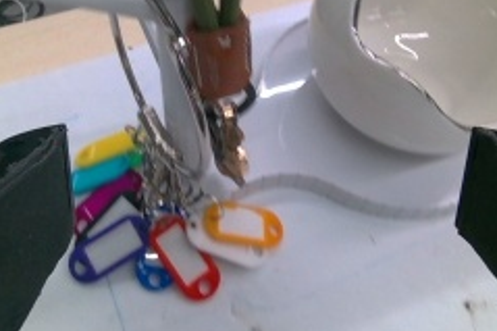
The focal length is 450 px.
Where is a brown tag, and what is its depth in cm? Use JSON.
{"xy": [221, 46], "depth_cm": 15.4}
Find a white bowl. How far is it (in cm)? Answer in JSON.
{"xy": [439, 26], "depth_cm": 29.0}
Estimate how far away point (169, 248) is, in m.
0.239
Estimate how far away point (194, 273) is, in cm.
23.8
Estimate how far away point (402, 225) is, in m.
0.265
